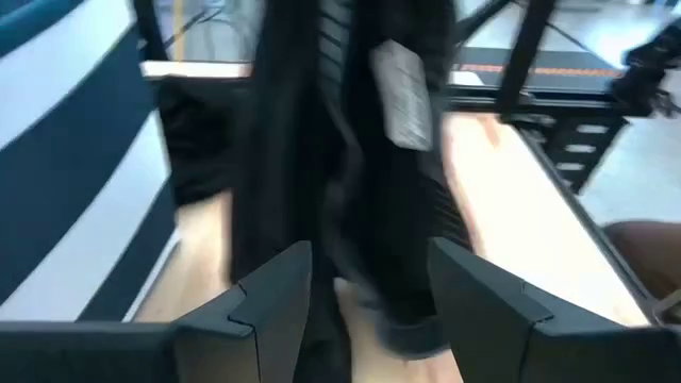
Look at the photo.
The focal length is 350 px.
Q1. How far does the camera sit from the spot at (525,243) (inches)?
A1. 15.6 in.

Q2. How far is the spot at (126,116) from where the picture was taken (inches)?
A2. 9.4 in or so.

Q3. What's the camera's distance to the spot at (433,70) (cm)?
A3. Roughly 17.9 cm from the viewpoint.

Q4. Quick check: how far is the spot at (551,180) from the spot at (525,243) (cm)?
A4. 14.6 cm

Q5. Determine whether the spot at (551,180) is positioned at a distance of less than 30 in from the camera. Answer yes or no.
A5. yes

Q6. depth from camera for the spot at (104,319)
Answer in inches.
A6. It's roughly 10.1 in from the lens.

